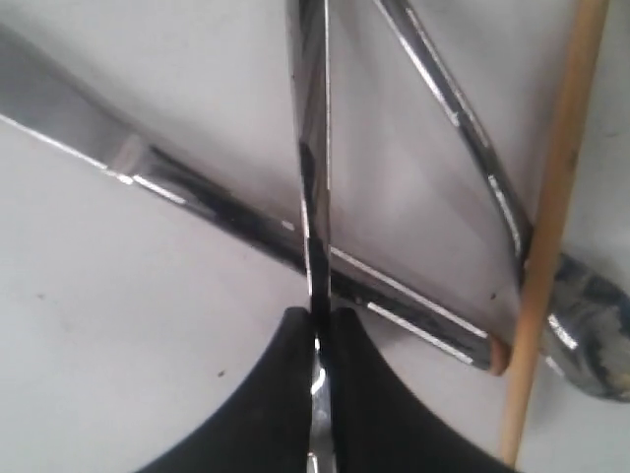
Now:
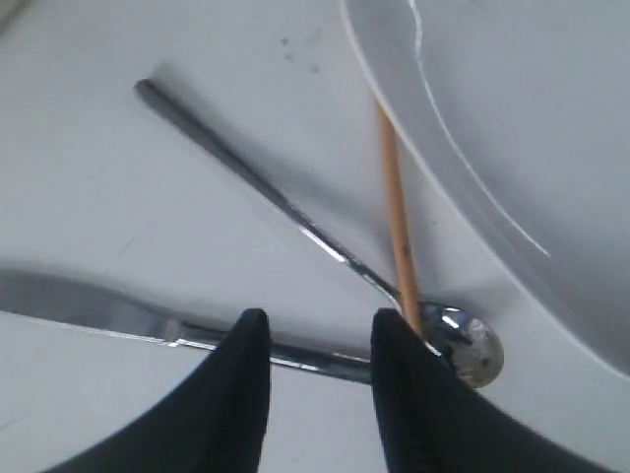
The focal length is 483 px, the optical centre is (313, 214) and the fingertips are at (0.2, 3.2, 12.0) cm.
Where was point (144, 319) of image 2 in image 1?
[91, 123]
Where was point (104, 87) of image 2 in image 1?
out of view
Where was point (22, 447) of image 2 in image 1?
out of view
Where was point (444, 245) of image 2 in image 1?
[619, 175]
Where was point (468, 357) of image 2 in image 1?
[624, 360]
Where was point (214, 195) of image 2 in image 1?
out of view
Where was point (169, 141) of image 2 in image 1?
out of view
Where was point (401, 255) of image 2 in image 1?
[561, 165]
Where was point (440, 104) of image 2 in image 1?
out of view
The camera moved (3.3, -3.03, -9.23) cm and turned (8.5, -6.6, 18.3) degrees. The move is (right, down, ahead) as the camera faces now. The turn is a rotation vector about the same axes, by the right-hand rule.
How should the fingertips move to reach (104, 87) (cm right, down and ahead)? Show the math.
In image 1: out of view, so can't triangulate
Depth by eye ~ 22.1 cm
Right of the camera ~ -9.4 cm
Down from the camera ~ -5.8 cm
Offset = (right, down, depth) - fingertips = (-9.4, -5.8, 22.1) - (0.2, 3.2, 12.0) = (-9.6, -9.0, 10.1) cm
Is that point where the fingertips would close? no
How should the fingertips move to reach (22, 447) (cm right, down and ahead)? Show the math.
In image 1: out of view, so can't triangulate
Depth by eye ~ 20.7 cm
Right of the camera = (x - centre x) * depth / focal length = (22 - 313) * 20.7 / 483 = -12.5 cm
Down from the camera = (y - centre y) * depth / focal length = (447 - 214) * 20.7 / 483 = 10.0 cm
Offset = (right, down, depth) - fingertips = (-12.5, 10.0, 20.7) - (0.2, 3.2, 12.0) = (-12.7, 6.8, 8.7) cm
Is that point where the fingertips would close? no
